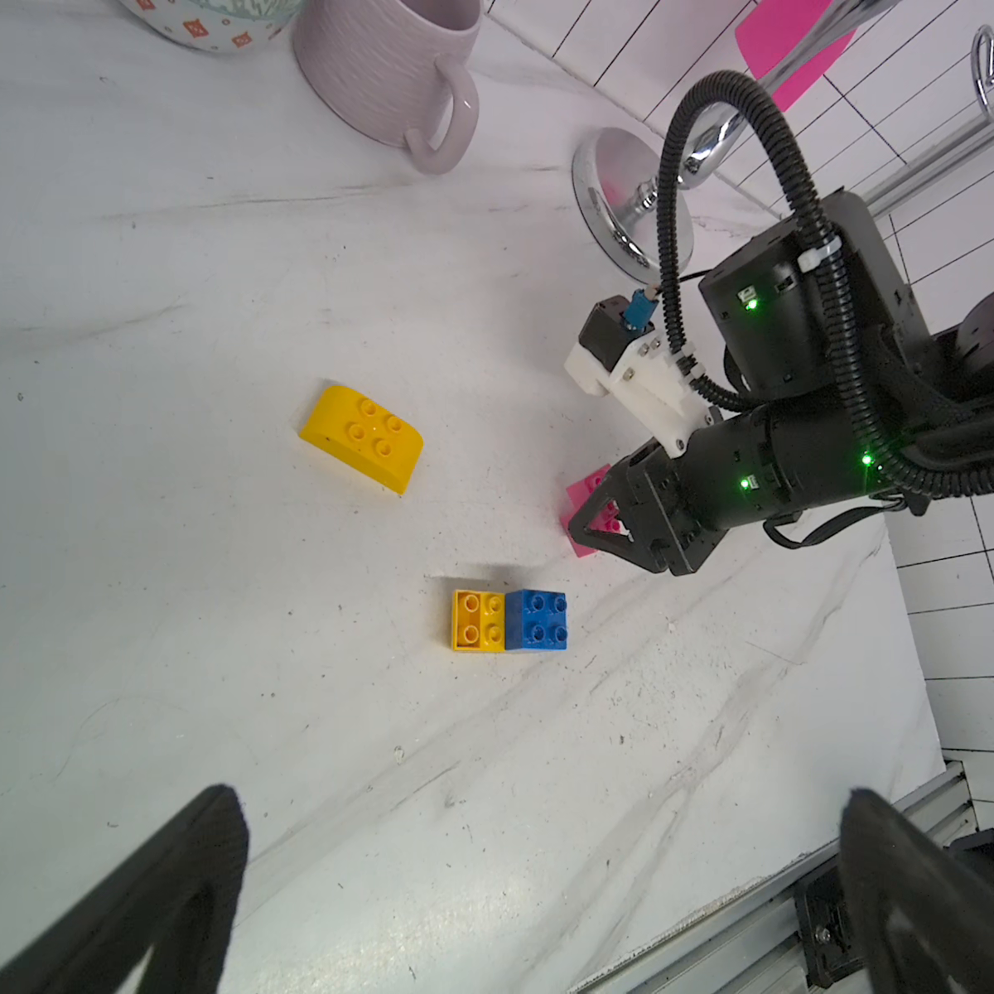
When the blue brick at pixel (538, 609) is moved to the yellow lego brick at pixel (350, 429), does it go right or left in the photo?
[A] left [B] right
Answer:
A
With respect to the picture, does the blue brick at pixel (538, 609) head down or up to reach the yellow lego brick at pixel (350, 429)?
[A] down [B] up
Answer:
B
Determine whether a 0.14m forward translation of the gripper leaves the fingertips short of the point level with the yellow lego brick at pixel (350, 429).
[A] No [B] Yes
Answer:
B
